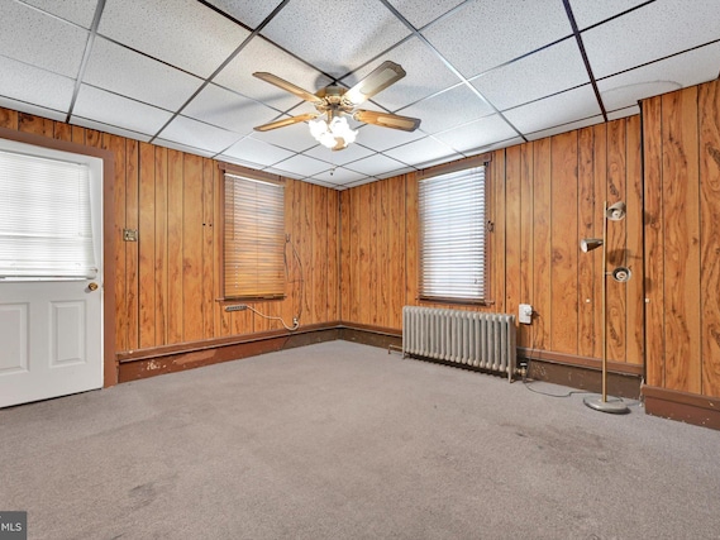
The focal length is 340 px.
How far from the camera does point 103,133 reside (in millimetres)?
3394

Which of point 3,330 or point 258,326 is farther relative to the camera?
point 258,326

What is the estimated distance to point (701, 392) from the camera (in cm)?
268

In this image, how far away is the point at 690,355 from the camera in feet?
8.99

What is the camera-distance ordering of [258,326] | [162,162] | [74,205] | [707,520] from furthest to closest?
[258,326], [162,162], [74,205], [707,520]

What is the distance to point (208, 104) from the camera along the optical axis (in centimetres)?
286

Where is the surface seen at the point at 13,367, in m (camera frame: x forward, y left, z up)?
(2.77, 3.01, -0.84)

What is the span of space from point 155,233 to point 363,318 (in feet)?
10.6

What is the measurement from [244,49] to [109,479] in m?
2.69

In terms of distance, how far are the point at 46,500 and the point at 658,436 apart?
3733 mm

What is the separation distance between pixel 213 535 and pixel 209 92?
293 centimetres

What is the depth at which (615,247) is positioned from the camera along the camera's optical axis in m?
3.29

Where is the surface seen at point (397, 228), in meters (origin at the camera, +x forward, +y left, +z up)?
(5.09, -0.56, 0.63)

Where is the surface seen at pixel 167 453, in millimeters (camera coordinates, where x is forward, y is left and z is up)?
(2067, 1219, -1158)

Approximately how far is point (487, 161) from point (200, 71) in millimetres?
3205

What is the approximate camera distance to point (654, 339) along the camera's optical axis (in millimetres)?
2879

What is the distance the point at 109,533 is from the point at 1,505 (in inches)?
26.6

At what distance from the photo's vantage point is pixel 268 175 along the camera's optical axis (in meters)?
4.88

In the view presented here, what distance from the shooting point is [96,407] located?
110 inches

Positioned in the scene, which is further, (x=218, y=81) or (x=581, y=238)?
(x=581, y=238)

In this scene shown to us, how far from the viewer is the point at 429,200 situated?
4.71 metres

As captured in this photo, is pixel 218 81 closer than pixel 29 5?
No

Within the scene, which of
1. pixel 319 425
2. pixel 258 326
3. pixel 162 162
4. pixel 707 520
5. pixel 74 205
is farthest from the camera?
pixel 258 326
